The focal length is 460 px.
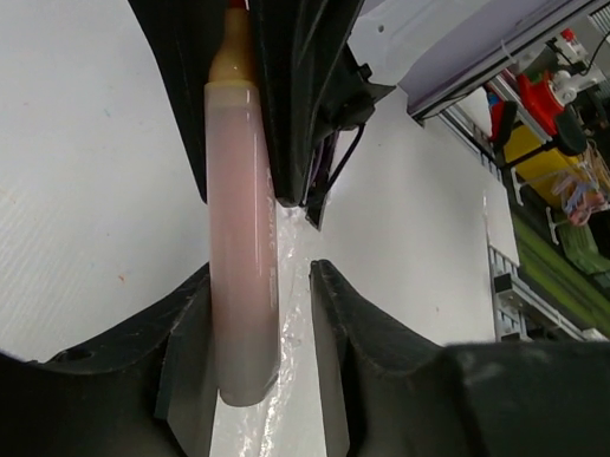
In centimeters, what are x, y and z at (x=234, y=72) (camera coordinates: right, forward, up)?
(-1.6, 10.5, 3.6)

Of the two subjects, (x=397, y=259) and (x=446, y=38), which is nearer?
(x=397, y=259)

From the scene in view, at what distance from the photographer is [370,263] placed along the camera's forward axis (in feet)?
1.907

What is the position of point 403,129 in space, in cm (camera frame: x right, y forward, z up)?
(16.9, 79.9, 17.1)

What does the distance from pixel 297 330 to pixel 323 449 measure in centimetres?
10.9

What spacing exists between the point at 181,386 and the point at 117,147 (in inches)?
14.02

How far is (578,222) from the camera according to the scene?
3807 mm

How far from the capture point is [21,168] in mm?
331

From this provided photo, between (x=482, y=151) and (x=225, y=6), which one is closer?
(x=225, y=6)

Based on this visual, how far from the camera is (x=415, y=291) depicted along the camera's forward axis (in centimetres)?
62.7

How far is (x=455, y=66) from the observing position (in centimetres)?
78.9

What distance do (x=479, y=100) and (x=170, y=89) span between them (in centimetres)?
116.4

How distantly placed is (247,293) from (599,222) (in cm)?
447.6

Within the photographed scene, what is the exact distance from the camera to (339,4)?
0.132 m

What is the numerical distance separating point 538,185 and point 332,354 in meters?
4.282

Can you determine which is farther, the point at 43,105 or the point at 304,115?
the point at 43,105

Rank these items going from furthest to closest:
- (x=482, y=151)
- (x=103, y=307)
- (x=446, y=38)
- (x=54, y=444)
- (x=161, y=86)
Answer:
(x=482, y=151) → (x=446, y=38) → (x=161, y=86) → (x=103, y=307) → (x=54, y=444)

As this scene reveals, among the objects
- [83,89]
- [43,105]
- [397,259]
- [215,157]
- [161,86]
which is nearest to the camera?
[215,157]

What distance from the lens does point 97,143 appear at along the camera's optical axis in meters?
0.383

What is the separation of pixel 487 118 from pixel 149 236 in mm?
979

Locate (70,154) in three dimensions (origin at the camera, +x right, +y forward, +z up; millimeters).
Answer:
(-189, 362, 60)

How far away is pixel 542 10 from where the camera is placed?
696 mm

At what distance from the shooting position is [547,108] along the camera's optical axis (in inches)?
53.85
